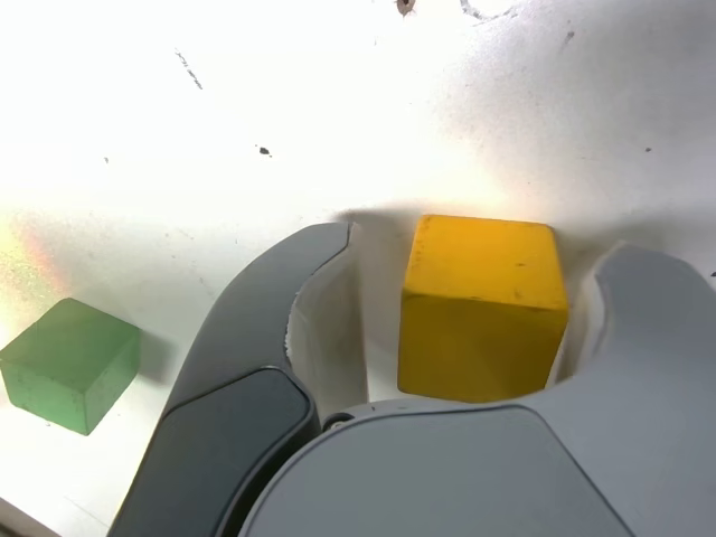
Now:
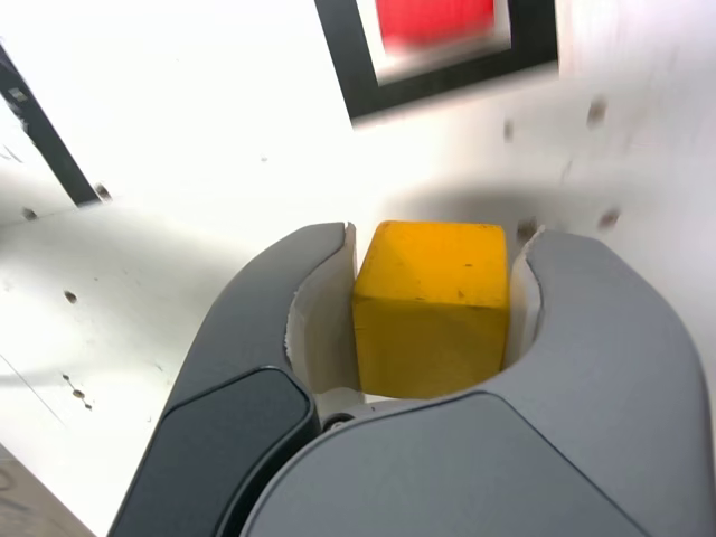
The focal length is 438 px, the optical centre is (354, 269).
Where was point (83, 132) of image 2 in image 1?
out of view
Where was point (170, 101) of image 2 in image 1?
out of view
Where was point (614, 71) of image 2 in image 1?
out of view
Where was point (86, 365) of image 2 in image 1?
out of view
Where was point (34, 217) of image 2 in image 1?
out of view
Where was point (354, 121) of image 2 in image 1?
out of view
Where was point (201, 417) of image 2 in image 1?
on the gripper
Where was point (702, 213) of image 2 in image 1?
out of view
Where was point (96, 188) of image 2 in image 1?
out of view
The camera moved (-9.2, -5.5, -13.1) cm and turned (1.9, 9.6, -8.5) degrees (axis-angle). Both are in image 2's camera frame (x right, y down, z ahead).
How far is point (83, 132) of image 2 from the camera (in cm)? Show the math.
In image 1: out of view, so can't triangulate
Estimated depth ≈ 24.8 cm
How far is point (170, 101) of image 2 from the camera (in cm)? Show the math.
In image 1: out of view, so can't triangulate
Estimated depth ≈ 23.0 cm
